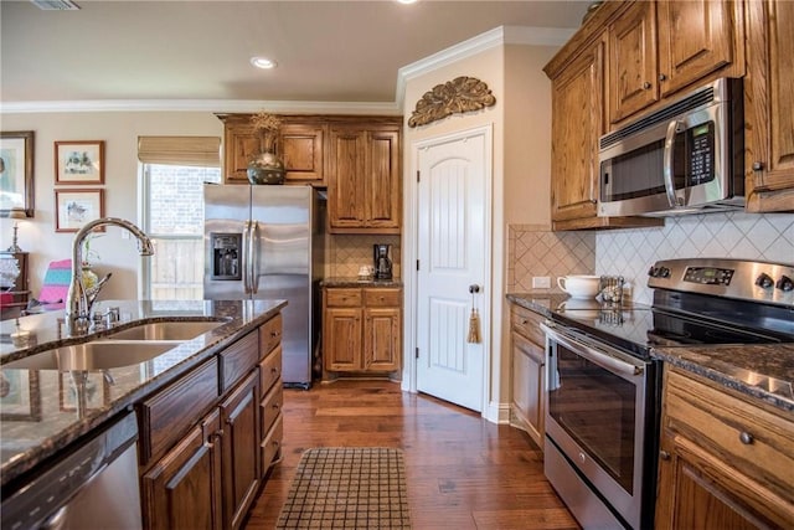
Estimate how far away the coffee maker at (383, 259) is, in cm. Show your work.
Endpoints: (382, 244), (382, 279)
Physical span ≈ 36.7 cm
Span in the image = 279 - 244 = 35 px
Focal length ≈ 410 px
Depth = focal length · physical span / span in the image = 410 · 36.7 / 35 = 429.9 cm
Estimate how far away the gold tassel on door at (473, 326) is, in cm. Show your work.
Endpoints: (473, 308), (473, 344)
Physical span ≈ 25.6 cm
Span in the image = 344 - 308 = 36 px
Depth = focal length · physical span / span in the image = 410 · 25.6 / 36 = 291.6 cm
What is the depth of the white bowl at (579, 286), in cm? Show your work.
Endpoints: (557, 284), (600, 285)
Physical span ≈ 26.1 cm
Span in the image = √((600 - 557)² + (285 - 284)²) = 43 px
Depth = focal length · physical span / span in the image = 410 · 26.1 / 43 = 248.9 cm
